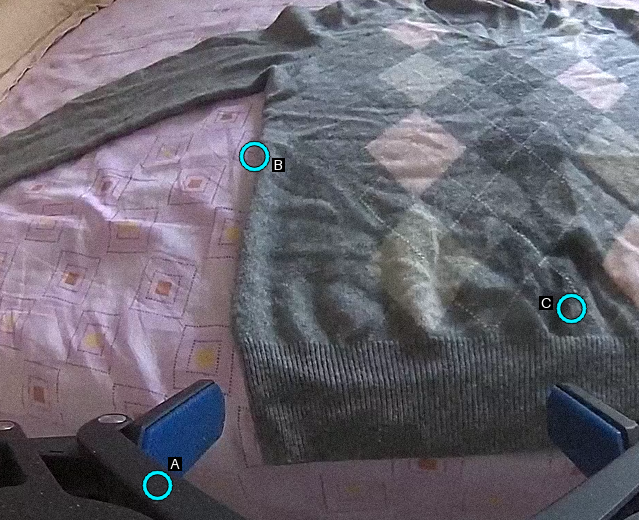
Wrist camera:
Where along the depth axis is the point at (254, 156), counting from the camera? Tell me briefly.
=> The point at (254, 156) is at a depth of 376 millimeters.
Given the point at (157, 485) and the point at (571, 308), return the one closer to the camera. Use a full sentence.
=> Out of the point at (157, 485) and the point at (571, 308), closest to the camera is the point at (157, 485).
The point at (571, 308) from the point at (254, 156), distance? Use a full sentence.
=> The straight-line distance between the point at (571, 308) and the point at (254, 156) is 246 millimeters.
